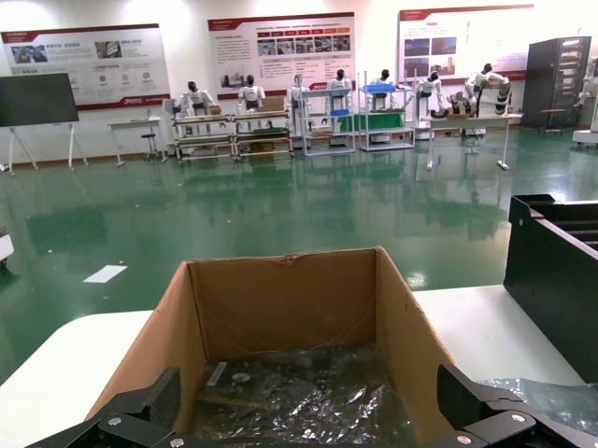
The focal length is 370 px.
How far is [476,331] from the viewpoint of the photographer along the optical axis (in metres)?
0.52

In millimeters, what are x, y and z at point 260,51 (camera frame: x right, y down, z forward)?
(-682, -3211, 6869)

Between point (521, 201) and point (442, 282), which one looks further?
point (442, 282)

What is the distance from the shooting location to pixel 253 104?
6.72 m

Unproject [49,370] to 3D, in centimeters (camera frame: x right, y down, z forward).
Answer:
(-33.9, 20.3, 49.8)

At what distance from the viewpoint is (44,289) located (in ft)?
8.79

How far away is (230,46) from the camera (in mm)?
6814

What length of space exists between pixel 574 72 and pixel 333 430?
8.42 metres

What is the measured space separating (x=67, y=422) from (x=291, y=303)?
28.9 cm

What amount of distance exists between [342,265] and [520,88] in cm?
853.6

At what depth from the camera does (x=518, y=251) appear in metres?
0.57

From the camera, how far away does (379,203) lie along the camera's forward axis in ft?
12.74

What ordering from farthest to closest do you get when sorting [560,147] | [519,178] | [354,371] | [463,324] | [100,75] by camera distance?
[100,75], [560,147], [519,178], [463,324], [354,371]

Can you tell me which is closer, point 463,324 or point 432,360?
point 432,360

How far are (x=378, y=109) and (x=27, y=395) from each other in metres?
6.52

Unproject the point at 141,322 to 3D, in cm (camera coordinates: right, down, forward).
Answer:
(-25.2, 16.3, 59.3)

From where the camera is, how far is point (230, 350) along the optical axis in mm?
483

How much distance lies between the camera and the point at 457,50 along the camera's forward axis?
695.8 cm

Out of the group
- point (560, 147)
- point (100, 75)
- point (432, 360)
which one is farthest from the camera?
point (100, 75)

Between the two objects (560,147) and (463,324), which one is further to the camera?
(560,147)

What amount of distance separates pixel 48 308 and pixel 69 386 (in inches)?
95.02

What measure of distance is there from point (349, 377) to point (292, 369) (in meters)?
0.07

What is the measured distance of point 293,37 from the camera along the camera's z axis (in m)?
6.81
